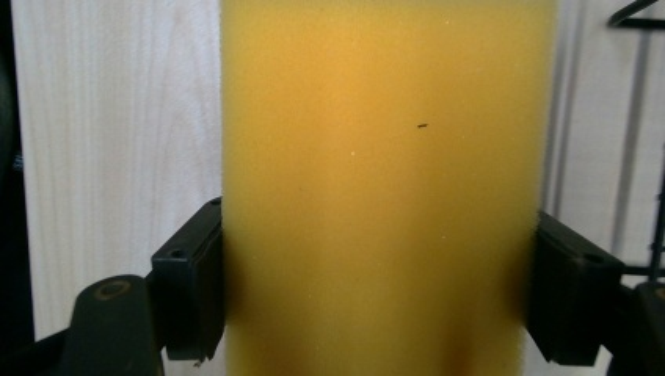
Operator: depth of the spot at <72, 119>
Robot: Maybe 14.7 cm.
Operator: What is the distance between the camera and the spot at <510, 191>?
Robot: That's 6.2 cm.
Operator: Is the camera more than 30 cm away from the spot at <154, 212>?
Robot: No.
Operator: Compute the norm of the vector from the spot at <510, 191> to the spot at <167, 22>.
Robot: Around 14.8 cm, point to point.
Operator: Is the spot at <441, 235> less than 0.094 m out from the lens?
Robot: Yes.
